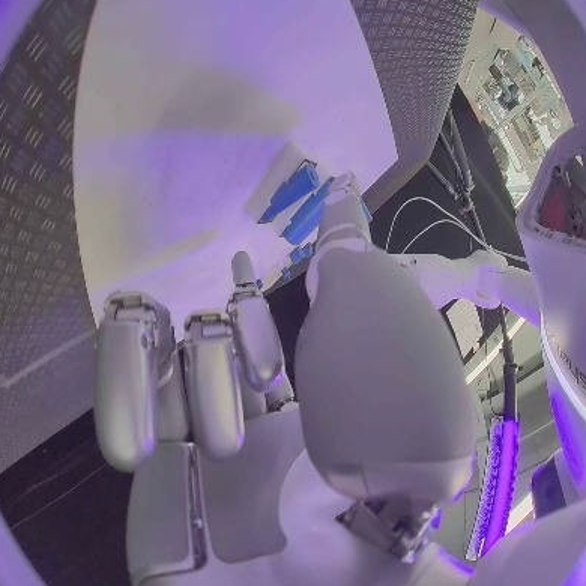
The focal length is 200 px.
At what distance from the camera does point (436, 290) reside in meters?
0.381

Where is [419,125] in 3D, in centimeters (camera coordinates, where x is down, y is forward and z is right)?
(-19.8, 22.2, 18.6)

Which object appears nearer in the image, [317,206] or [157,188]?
[157,188]

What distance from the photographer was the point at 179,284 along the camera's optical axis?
0.564ft

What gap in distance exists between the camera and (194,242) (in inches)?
5.45

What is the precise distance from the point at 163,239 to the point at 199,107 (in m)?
0.073

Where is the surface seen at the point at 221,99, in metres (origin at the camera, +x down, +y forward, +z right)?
(-0.065, 0.067, -0.031)

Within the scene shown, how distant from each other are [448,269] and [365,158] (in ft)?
1.076

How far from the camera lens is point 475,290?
1.205 feet

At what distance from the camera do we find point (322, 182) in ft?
0.491

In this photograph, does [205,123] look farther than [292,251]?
No

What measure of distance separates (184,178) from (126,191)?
29 millimetres

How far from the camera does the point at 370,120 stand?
150mm

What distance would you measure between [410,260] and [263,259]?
31.0 centimetres

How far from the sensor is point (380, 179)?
342mm

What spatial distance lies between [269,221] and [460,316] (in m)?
1.258

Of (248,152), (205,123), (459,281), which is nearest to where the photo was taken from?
(205,123)

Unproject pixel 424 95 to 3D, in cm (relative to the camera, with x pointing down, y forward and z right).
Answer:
(-17.8, 15.4, 14.6)

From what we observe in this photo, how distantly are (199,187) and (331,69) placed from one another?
91mm

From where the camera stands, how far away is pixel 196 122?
0.068m

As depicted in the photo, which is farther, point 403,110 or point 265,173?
point 403,110

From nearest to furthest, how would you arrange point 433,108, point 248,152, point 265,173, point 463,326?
point 248,152 < point 265,173 < point 433,108 < point 463,326

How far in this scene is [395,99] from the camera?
14.1cm
